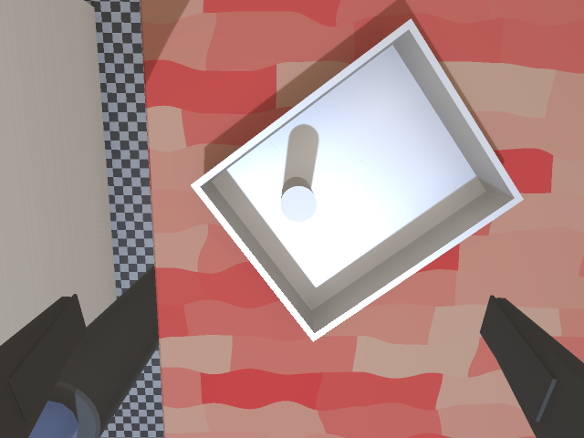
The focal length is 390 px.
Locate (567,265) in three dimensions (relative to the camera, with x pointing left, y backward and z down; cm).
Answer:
(-25.5, -36.7, 4.3)

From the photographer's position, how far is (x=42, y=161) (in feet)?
2.404

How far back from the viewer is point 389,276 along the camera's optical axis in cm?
32.7

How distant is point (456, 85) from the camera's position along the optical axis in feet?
1.100

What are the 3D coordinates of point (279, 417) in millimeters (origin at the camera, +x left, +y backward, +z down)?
(12, -394, 198)

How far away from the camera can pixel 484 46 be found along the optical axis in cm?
33.0

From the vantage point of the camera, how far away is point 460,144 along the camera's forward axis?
334 mm

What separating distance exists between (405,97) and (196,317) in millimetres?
273

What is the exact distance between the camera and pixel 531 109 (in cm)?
34.0

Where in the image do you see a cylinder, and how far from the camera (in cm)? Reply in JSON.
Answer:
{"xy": [297, 200], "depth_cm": 27.4}

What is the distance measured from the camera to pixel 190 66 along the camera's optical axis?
0.330 meters

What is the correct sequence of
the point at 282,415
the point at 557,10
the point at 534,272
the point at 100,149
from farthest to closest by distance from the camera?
the point at 100,149, the point at 282,415, the point at 534,272, the point at 557,10

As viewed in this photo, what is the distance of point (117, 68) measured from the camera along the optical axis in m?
0.948

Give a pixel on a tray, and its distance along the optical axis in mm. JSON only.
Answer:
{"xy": [366, 182], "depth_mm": 347}

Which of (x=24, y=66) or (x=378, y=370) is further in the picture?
(x=24, y=66)

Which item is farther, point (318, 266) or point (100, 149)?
point (100, 149)

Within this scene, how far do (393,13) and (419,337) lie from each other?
0.290m

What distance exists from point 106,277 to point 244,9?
861 millimetres

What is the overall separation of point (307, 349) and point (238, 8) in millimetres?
309
